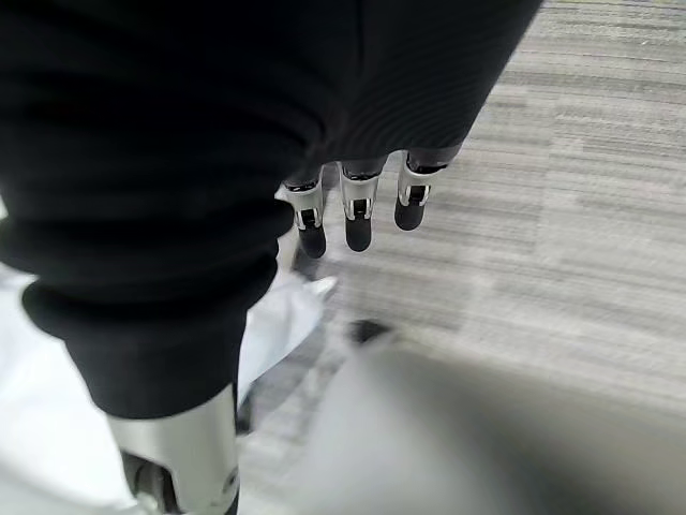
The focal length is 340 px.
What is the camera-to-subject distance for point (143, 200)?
0.152 ft

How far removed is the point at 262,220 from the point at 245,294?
0.046ft

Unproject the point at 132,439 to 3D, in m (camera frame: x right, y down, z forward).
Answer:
(-0.037, 0.031, 0.064)

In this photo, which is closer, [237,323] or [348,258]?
[237,323]

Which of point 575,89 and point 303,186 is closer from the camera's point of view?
point 303,186

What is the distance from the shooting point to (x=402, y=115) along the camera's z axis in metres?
0.082

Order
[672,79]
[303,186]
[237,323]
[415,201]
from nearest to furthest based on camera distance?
[237,323] < [303,186] < [415,201] < [672,79]

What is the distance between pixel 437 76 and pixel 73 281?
0.077 m

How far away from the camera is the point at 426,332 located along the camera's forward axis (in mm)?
597

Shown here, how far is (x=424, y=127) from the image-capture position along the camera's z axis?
91 millimetres

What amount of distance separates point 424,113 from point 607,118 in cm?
68.5

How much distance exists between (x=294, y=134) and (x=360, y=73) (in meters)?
0.017

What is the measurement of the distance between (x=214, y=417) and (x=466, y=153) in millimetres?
647

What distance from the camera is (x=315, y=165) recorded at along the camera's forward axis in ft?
0.309

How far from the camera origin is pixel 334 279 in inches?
25.24

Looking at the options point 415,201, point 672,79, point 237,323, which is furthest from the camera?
point 672,79

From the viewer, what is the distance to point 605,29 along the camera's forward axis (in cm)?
56.9

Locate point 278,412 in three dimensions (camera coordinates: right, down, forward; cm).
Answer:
(-9.3, 26.6, 65.0)

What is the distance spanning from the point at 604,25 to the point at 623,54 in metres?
0.062

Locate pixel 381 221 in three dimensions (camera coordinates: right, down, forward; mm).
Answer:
(101, -97, 628)

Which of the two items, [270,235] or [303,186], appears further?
[303,186]

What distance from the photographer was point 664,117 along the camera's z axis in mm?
540

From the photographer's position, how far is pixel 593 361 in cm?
53.6
